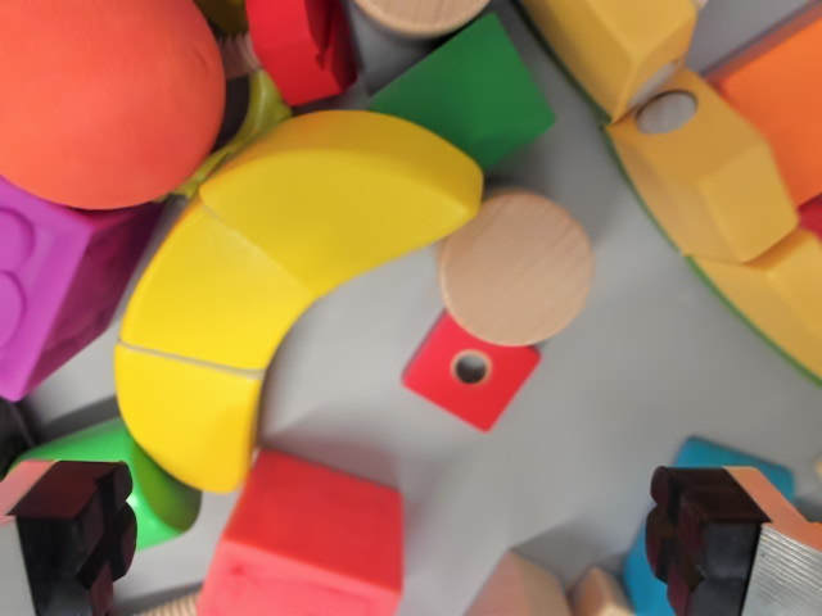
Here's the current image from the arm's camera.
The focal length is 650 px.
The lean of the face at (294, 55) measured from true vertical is 50 degrees.
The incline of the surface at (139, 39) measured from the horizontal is 41 degrees.
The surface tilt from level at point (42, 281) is 6 degrees.
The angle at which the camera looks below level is 74 degrees.
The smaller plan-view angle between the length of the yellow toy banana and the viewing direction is 39 degrees.
